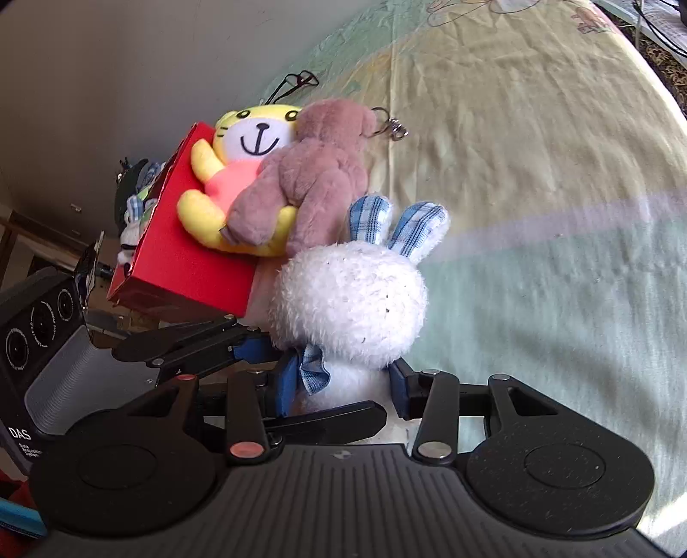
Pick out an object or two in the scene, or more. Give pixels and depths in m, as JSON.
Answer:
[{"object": "white rabbit toy", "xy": [350, 309], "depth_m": 0.111}, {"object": "bed sheet", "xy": [537, 193], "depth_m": 0.149}]

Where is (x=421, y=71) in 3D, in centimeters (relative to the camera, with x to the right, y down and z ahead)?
(7.6, -20.8, 26.3)

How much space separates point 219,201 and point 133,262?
0.10 metres

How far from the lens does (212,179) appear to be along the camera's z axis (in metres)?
0.28

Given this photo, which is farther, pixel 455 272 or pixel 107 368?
pixel 455 272

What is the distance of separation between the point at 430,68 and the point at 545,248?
0.22 m

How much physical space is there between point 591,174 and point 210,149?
313 mm

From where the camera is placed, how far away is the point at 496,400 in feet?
0.24

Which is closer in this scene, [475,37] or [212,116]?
[475,37]

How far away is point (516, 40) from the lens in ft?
0.61

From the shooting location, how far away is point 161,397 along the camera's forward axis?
0.245 ft

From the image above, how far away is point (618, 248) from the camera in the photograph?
10.9 cm

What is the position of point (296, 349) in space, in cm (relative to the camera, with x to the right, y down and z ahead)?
(-1.8, 2.6, 11.8)

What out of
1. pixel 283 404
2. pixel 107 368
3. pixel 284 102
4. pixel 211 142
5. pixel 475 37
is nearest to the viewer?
pixel 283 404

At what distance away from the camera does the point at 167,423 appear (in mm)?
61

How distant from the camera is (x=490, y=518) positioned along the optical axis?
0.04m

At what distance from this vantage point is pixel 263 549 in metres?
0.03

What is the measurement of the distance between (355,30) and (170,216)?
449mm
